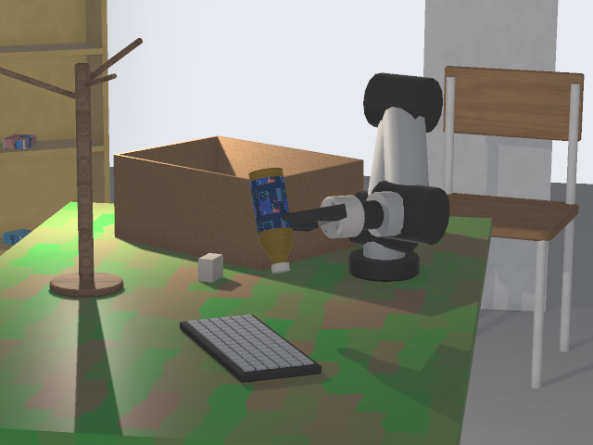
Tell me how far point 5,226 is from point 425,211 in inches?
101.21

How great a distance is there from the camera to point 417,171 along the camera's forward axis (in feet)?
10.105

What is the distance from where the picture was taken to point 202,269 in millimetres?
3157

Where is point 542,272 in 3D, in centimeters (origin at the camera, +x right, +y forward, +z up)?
(68.9, 485.4, -13.9)

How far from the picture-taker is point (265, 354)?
2.674 m

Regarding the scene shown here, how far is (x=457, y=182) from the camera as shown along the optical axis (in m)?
5.645

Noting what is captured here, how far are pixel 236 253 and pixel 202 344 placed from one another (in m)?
0.544

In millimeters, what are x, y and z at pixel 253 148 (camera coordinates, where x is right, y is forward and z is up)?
(-90, 3608, 153)

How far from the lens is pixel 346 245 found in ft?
11.235

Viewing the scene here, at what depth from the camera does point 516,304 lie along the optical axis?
5.707 meters

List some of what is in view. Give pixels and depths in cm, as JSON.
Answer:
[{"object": "block", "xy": [210, 267], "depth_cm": 315.0}]

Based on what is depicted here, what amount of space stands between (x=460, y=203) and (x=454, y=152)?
48.3cm

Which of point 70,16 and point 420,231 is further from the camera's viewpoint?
point 70,16

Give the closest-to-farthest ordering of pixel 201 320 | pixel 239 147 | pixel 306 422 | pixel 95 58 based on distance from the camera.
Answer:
1. pixel 306 422
2. pixel 201 320
3. pixel 239 147
4. pixel 95 58

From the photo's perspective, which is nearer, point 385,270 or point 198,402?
point 198,402

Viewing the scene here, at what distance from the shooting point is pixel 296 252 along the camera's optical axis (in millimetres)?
3309

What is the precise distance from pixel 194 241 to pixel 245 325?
0.551 meters

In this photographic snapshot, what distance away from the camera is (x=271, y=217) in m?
2.891
